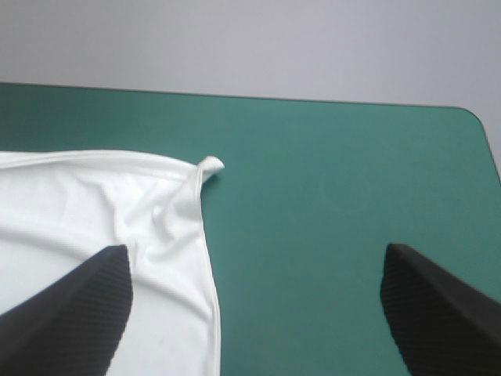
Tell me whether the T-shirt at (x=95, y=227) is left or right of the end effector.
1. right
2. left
2.
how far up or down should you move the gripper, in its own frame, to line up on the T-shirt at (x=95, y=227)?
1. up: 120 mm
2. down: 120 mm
2.
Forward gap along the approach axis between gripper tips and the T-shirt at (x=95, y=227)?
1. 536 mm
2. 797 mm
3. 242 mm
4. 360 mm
3.
